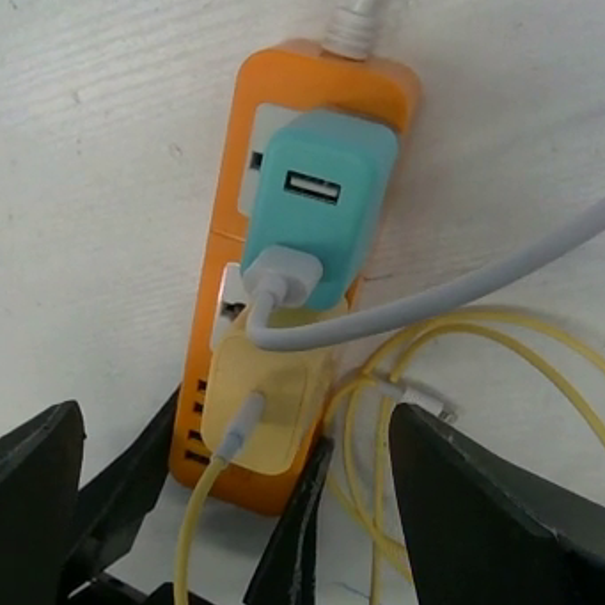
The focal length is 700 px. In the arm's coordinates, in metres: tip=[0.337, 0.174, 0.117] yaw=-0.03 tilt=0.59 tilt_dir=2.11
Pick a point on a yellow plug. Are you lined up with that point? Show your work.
Yellow plug: at (291, 380)
Going straight down, the gripper lands at: (284, 357)
Gap right in the image ≈ 0.002 m
Gap up in the image ≈ -0.007 m
Image right, in the arm's axes = (cos(yaw), sin(yaw)) = (cos(-0.03), sin(-0.03)) = (1.000, -0.030)
Image up, in the arm's axes = (-sin(yaw), cos(yaw)) = (0.030, 1.000)
Move = gap right × image right + gap up × image up = 0.002 × (1.000, -0.030) + (-0.007) × (0.030, 1.000) = (0.002, -0.007) m
New position = tip + move = (0.337, 0.174) + (0.002, -0.007) = (0.339, 0.167) m
Length of the move = √(0.002² + (-0.007)²) = 0.007 m
Lined up (within 0.02 m)? 0.007 < 0.02, so yes
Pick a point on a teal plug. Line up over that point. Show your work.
Teal plug: at (327, 165)
Going straight down, the gripper lands at: (284, 357)
Gap right in the image ≈ 0.010 m
Gap up in the image ≈ 0.049 m
Image right, in the arm's axes = (cos(yaw), sin(yaw)) = (cos(-0.03), sin(-0.03)) = (1.000, -0.030)
Image up, in the arm's axes = (-sin(yaw), cos(yaw)) = (0.030, 1.000)
Move = gap right × image right + gap up × image up = 0.010 × (1.000, -0.030) + 0.049 × (0.030, 1.000) = (0.011, 0.049) m
New position = tip + move = (0.337, 0.174) + (0.011, 0.049) = (0.348, 0.223) m
Length of the move = √(0.011² + 0.049²) = 0.050 m
Lined up to begin with (within 0.02 m)? 0.050 ≥ 0.02, so no
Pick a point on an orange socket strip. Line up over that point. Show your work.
Orange socket strip: at (295, 77)
Going straight down, the gripper lands at: (284, 357)
Gap right in the image ≈ -0.008 m
Gap up in the image ≈ 0.068 m
Image right, in the arm's axes = (cos(yaw), sin(yaw)) = (cos(-0.03), sin(-0.03)) = (1.000, -0.030)
Image up, in the arm's axes = (-sin(yaw), cos(yaw)) = (0.030, 1.000)
Move = gap right × image right + gap up × image up = -0.008 × (1.000, -0.030) + 0.068 × (0.030, 1.000) = (-0.006, 0.068) m
New position = tip + move = (0.337, 0.174) + (-0.006, 0.068) = (0.331, 0.242) m
Length of the move = √((-0.006)² + 0.068²) = 0.068 m
Lined up to begin with (within 0.02 m)? 0.068 ≥ 0.02, so no
